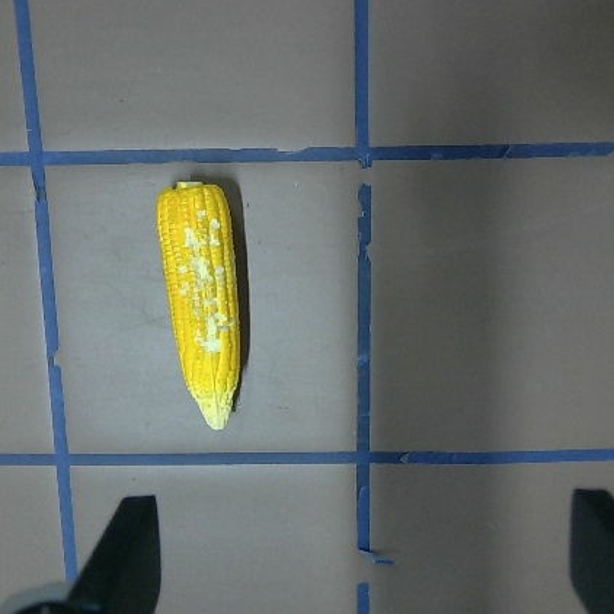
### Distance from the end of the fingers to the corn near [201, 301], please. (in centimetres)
31.6

